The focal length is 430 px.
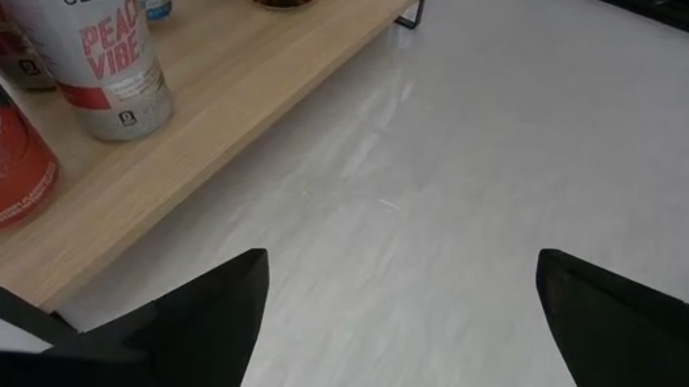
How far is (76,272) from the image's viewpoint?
21.8 cm

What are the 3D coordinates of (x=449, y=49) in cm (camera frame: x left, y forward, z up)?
(-10.7, 42.8, 14.7)

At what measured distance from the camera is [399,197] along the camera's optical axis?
1.049 feet

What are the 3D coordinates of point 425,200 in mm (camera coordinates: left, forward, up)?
(-62, 320, -5)

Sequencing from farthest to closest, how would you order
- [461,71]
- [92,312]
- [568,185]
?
[461,71], [568,185], [92,312]

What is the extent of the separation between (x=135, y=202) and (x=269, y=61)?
14.3 cm

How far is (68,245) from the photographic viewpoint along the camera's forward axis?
0.737ft

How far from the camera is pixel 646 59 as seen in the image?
17.65 inches

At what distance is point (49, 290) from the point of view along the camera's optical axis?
211 mm

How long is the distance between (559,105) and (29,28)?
15.84 inches

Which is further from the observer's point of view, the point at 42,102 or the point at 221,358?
the point at 42,102

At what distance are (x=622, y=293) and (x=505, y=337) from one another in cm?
21.0

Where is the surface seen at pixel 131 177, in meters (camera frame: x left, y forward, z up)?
(0.124, 0.252, 0.009)

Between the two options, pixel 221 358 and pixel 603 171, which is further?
pixel 603 171

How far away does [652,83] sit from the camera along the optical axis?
42.8 centimetres

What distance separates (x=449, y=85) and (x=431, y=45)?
60mm

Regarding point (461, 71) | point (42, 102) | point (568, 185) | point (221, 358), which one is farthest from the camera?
point (461, 71)

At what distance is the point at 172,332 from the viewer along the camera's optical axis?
0.212 ft

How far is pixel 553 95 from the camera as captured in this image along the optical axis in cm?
40.3

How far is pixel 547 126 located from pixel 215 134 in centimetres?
28.7

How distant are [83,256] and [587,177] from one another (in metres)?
0.363

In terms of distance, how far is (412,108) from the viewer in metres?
0.376

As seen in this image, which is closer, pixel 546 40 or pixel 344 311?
pixel 344 311
